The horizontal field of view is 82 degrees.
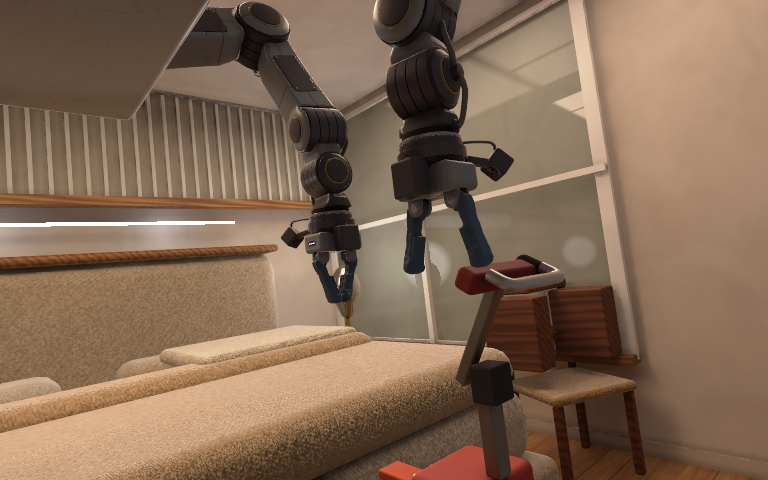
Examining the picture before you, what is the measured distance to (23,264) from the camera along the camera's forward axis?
258.8 cm

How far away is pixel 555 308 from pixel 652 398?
698mm

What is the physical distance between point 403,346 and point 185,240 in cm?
247.1

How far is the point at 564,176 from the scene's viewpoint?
2717 mm

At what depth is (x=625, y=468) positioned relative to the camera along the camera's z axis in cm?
238.3

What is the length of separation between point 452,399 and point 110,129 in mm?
3310

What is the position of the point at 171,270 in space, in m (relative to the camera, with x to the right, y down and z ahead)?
(-1.501, 0.215, 3.132)

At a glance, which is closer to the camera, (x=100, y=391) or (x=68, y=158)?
(x=100, y=391)

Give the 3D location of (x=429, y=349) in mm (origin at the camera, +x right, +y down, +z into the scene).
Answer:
(207, 499, 2021)

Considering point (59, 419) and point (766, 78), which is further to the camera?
point (766, 78)

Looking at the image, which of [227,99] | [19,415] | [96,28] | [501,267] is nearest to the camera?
[96,28]

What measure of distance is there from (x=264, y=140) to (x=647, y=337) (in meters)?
3.481

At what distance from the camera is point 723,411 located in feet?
7.365

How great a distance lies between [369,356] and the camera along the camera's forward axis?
6.626ft

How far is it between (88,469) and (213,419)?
336mm

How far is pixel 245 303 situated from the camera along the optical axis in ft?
11.291

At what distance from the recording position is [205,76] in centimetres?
352.5

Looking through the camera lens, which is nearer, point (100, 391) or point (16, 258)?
point (100, 391)

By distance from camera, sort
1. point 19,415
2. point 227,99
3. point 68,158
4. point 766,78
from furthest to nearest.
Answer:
point 227,99, point 68,158, point 766,78, point 19,415

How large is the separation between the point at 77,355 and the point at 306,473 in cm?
224.4

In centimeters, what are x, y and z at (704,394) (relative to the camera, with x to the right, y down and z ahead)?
(166.4, 80.2, 230.3)

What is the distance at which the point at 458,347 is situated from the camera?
1.989 meters

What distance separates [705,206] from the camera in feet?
7.446
